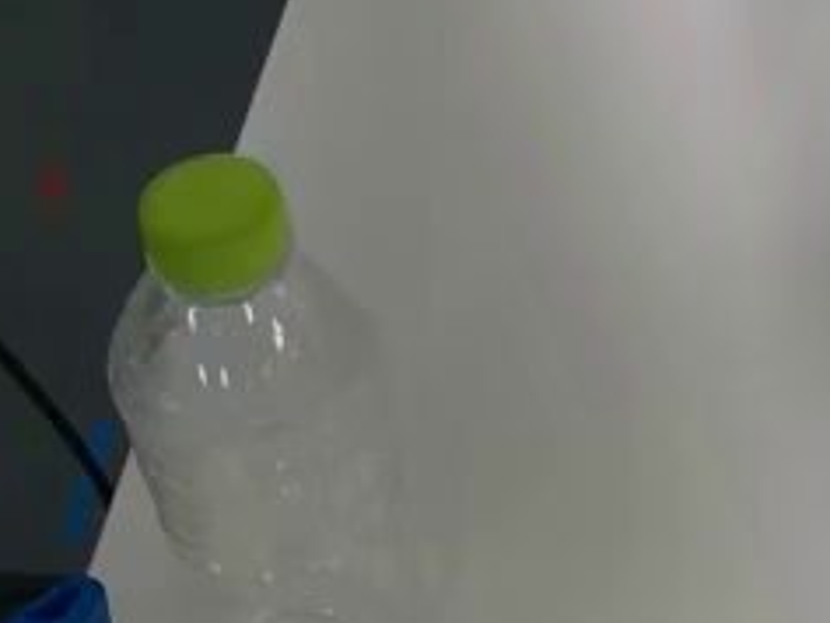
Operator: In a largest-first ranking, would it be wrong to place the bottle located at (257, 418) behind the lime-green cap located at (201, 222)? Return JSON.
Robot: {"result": "yes"}
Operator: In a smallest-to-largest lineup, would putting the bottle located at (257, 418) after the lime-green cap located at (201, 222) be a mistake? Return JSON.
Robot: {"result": "no"}
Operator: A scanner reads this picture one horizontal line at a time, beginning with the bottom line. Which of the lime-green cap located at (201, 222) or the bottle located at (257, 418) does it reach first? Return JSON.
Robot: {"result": "the bottle"}
